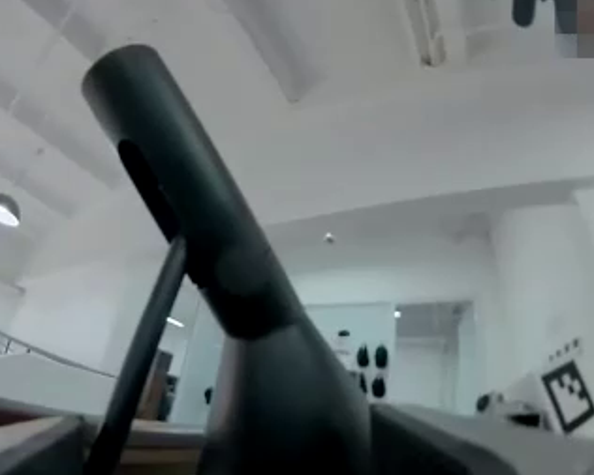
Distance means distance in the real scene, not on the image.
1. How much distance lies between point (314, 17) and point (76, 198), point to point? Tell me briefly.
Roughly 4.48 meters in a straight line.
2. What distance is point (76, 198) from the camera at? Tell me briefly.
Its depth is about 3.97 meters.
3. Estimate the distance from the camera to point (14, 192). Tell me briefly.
Somewhere near 3.49 meters.
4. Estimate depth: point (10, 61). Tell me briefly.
2.03 meters, roughly.
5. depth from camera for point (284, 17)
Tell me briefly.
The camera is 2.20 meters from point (284, 17).
